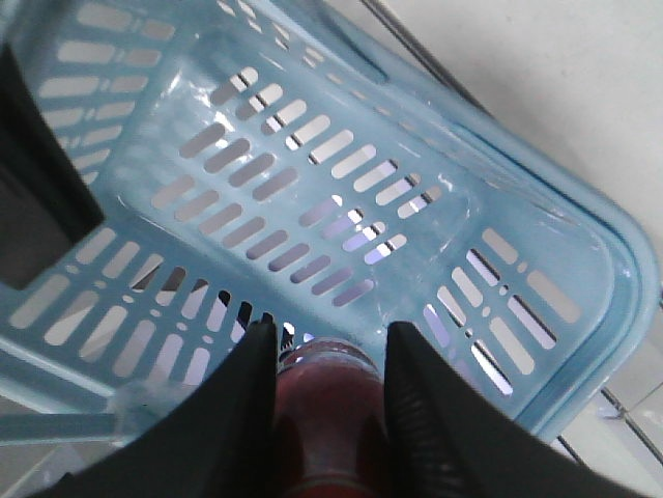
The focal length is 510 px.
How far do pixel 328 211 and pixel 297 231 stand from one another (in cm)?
2.8

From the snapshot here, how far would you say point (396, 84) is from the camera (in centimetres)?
18.7

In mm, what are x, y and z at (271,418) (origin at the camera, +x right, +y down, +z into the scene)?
(-12, 38, 106)

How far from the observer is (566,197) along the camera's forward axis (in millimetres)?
203

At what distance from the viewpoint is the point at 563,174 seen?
19.9cm

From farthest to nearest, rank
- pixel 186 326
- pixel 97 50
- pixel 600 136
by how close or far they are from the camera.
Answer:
pixel 186 326 → pixel 600 136 → pixel 97 50

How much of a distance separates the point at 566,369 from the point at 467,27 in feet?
0.677

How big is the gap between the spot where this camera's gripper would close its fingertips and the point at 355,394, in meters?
0.015

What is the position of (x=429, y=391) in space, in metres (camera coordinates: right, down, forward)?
(0.016, 0.026, 0.086)

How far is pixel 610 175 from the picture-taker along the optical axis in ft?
0.975

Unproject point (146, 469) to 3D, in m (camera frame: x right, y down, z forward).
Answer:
(-0.023, 0.029, 0.063)

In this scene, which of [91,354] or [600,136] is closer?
[91,354]

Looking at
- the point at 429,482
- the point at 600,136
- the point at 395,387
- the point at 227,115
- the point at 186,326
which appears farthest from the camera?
the point at 227,115

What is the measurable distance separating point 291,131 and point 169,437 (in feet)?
0.988

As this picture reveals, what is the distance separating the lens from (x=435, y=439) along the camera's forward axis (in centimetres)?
7.5

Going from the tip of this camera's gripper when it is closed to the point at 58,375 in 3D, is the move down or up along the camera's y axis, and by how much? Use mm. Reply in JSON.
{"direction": "down", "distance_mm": 36}

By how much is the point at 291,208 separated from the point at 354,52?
19.4 cm

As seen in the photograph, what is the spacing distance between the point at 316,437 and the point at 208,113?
29.6cm

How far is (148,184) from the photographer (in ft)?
1.184

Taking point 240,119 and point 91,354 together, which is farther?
point 240,119

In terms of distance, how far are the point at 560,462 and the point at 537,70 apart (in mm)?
290

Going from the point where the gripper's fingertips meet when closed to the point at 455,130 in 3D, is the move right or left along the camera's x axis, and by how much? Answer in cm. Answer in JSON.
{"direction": "right", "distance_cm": 4.7}

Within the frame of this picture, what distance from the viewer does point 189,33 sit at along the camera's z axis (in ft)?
1.073

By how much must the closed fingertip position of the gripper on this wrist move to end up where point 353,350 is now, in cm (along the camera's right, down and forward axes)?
(0.6, 0.0, 1.2)

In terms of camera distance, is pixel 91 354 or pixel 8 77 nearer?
pixel 8 77

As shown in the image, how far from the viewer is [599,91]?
1.002 ft

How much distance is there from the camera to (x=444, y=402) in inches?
3.25
